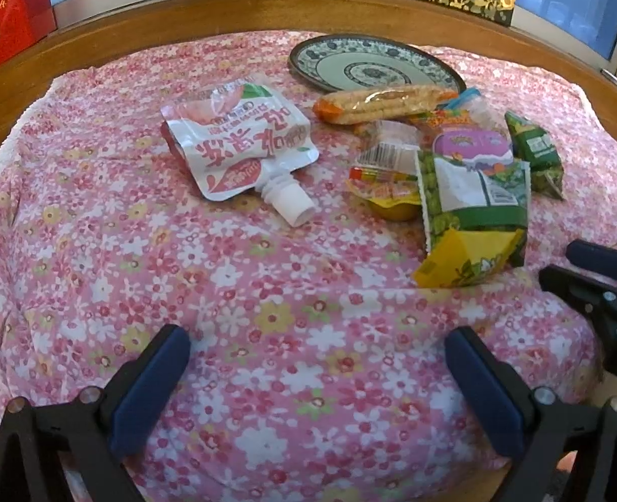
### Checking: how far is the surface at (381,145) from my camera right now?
about 16.0 cm

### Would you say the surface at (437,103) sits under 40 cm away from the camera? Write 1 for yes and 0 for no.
1

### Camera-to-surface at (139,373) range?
about 7.2 cm

